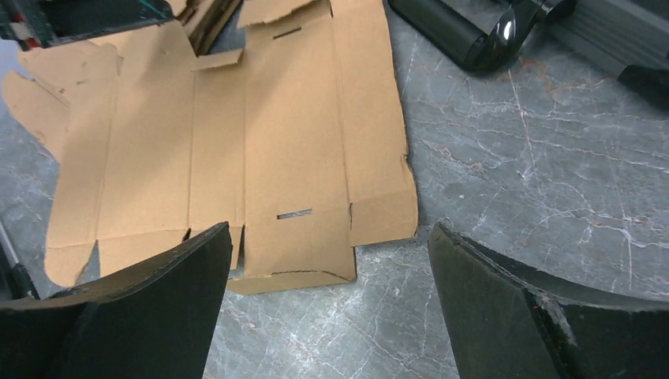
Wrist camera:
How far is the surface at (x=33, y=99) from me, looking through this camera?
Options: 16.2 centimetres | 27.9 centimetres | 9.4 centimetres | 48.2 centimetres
48.2 centimetres
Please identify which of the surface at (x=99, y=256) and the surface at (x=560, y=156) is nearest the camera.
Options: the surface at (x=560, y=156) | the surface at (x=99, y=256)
the surface at (x=560, y=156)
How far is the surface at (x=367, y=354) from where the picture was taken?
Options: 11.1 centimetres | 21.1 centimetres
21.1 centimetres
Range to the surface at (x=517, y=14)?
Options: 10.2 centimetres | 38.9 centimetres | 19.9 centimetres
19.9 centimetres
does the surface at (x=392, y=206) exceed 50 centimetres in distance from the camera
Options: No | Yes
No
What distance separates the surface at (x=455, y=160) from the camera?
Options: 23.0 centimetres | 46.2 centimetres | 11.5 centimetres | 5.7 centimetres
23.0 centimetres
